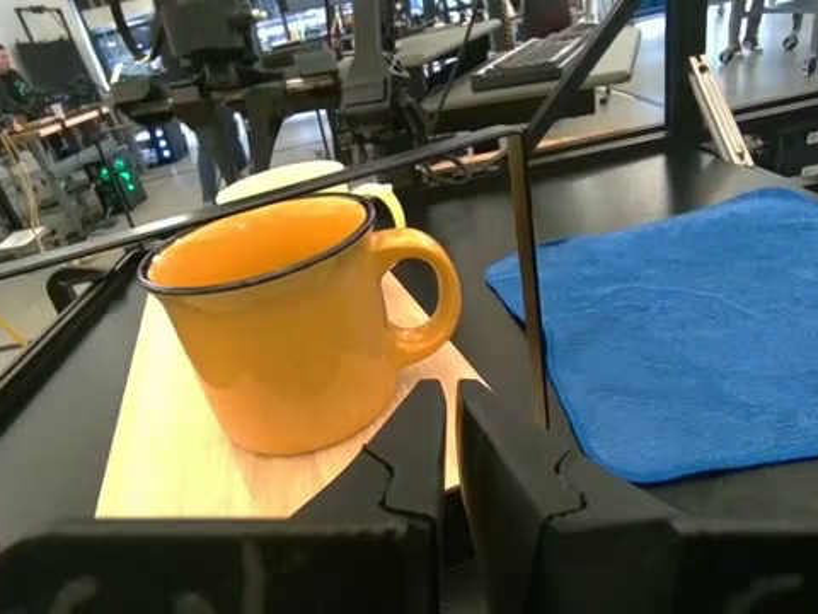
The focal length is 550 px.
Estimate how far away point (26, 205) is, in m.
3.67
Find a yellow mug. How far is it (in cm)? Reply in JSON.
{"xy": [264, 280], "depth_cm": 20.9}
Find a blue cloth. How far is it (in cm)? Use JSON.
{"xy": [742, 316], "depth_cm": 34.9}
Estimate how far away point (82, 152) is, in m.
3.67
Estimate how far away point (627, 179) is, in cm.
60.7
